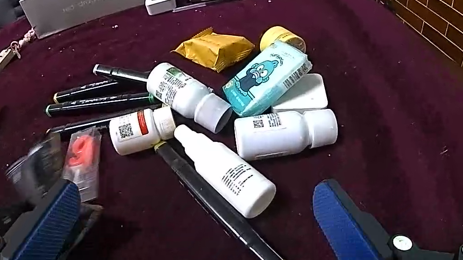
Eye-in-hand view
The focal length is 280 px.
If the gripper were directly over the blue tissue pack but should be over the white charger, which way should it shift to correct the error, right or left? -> Left
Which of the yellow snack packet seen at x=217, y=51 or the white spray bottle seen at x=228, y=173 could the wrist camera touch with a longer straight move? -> The yellow snack packet
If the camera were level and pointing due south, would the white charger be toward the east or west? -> East
